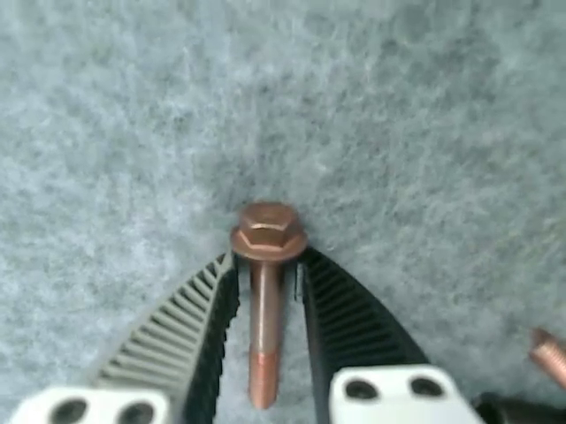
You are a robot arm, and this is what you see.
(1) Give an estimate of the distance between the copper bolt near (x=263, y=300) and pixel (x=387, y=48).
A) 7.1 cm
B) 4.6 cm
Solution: A
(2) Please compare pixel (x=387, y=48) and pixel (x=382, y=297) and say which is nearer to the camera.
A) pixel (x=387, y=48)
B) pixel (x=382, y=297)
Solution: A
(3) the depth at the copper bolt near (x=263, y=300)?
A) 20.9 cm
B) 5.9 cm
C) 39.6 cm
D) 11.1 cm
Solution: D
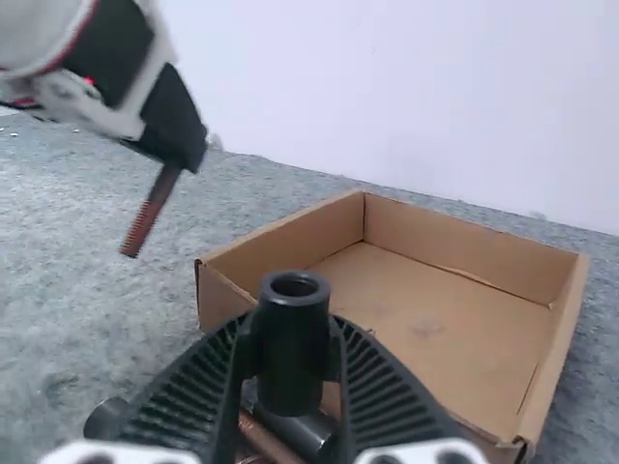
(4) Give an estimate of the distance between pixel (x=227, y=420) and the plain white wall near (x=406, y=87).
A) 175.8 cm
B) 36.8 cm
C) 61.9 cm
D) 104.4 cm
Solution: B
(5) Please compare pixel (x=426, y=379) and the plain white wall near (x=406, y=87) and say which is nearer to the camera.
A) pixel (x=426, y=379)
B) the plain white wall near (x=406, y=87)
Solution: A
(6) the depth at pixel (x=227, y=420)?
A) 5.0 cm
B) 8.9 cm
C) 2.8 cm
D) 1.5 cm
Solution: B
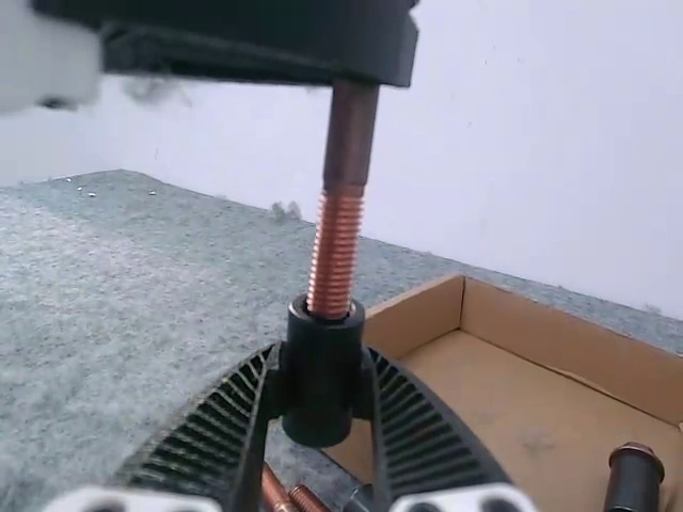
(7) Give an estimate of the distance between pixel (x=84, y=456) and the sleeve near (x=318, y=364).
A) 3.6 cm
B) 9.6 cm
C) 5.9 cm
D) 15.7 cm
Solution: D
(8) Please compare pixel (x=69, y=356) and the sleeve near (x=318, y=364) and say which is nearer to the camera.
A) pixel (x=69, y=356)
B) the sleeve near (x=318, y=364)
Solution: B
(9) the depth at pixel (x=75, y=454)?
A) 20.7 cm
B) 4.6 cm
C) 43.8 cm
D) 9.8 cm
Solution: A
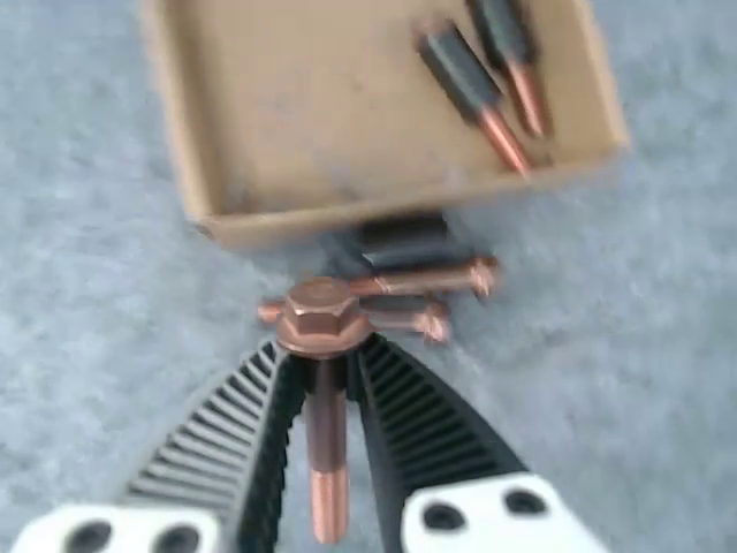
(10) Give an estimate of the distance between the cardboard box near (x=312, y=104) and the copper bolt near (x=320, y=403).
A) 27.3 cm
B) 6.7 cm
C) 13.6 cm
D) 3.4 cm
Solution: C
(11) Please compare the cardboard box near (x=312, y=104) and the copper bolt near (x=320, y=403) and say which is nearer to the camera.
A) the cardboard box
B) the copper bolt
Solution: B
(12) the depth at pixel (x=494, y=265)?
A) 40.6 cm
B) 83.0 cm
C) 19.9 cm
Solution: C
